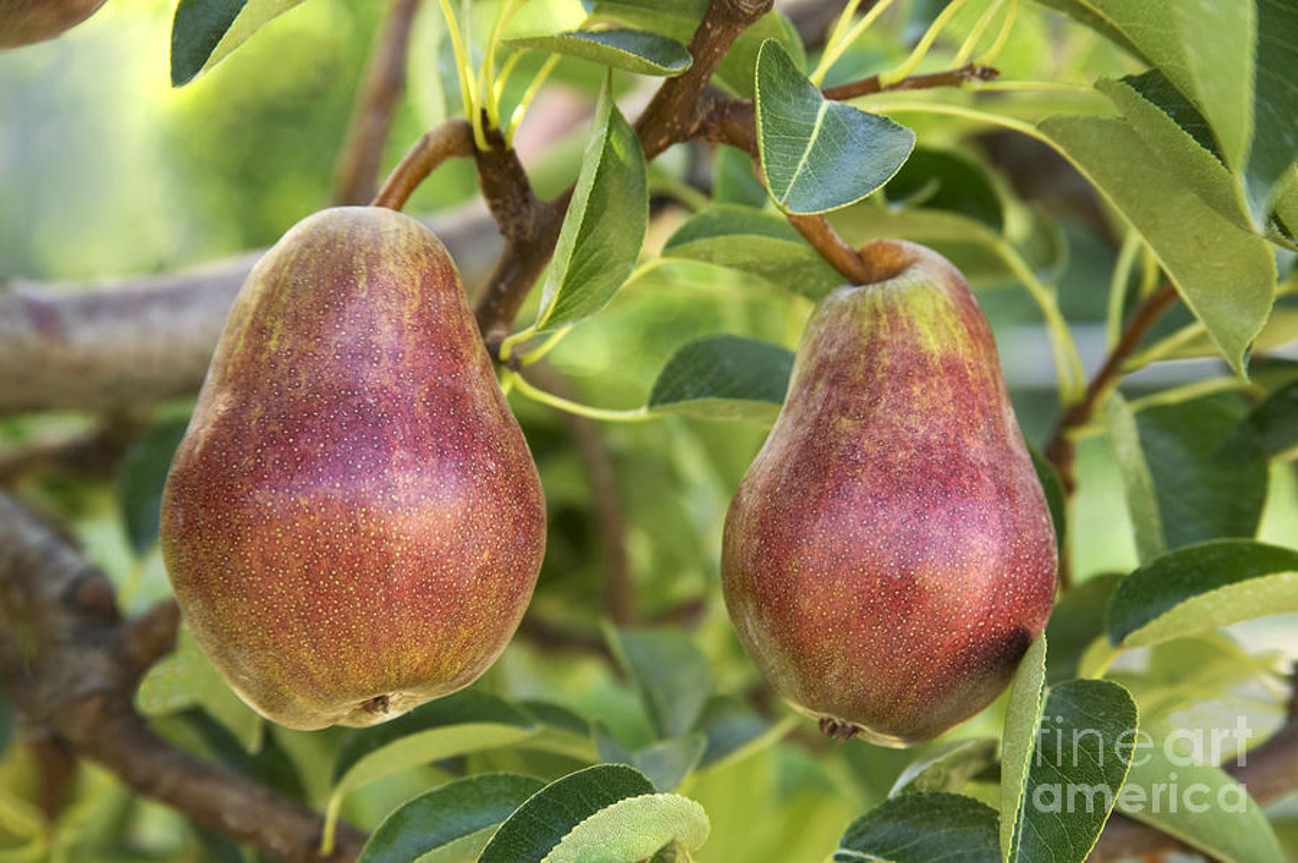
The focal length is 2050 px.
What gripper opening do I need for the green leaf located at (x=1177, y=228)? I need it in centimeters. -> 4.0 cm
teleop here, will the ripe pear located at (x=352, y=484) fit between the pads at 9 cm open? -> yep
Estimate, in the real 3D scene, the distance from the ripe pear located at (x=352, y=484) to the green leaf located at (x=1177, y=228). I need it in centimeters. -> 16.3 cm
